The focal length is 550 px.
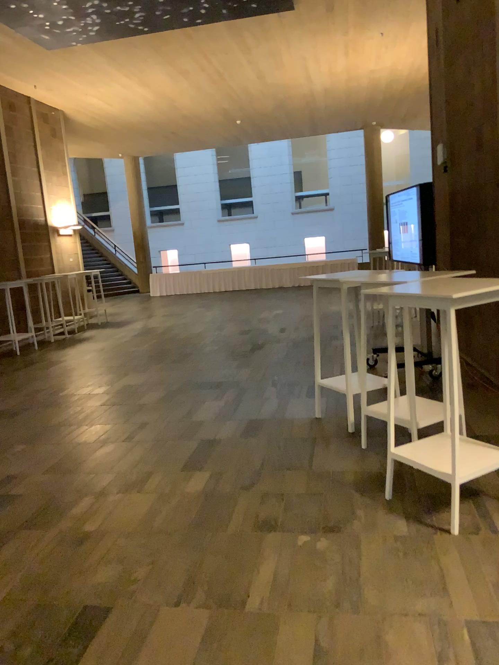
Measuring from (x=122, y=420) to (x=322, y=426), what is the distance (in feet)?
5.82

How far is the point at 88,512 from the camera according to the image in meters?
3.23

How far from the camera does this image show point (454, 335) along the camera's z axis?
2.93 m

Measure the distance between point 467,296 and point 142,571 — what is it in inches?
78.5

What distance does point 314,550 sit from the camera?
8.63 feet

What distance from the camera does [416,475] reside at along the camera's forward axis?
11.1 feet

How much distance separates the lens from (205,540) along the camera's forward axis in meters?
2.81

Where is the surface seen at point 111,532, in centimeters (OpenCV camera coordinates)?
(-73, 111, 296)

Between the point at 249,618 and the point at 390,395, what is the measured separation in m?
1.74

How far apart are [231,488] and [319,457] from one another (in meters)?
0.70

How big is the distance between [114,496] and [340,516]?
1.40 meters

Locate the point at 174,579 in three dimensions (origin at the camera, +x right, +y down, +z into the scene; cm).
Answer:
(-34, 115, 249)

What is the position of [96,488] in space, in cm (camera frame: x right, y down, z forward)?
(-98, 105, 354)

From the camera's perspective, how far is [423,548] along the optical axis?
8.43 ft

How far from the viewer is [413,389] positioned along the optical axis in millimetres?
3451

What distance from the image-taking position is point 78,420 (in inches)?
195

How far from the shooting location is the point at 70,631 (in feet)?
7.23

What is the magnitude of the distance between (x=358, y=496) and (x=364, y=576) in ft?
2.55
